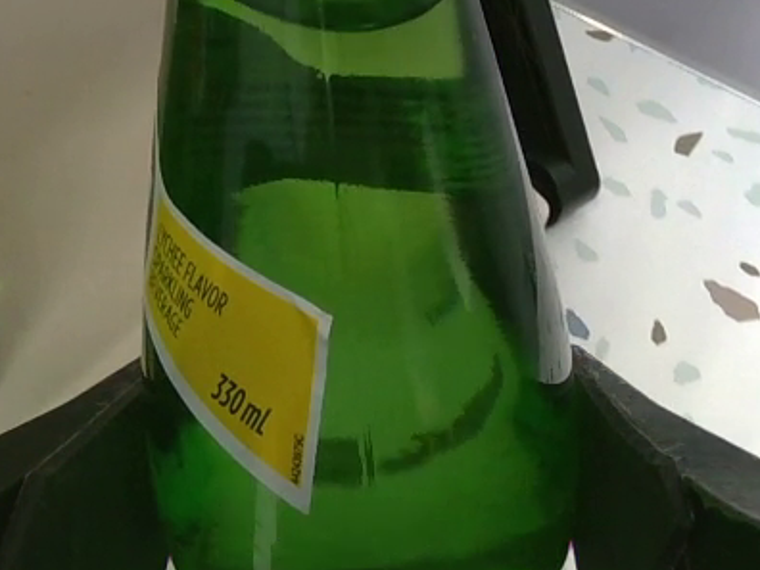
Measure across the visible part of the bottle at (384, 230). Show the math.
Actual size ≈ 4.9 cm
Edge pixels: (148, 230), (538, 230)
Size in the image = 538 − 148 = 390 px
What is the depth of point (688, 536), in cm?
7.8
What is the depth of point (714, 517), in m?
0.07
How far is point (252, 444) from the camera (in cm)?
8.7
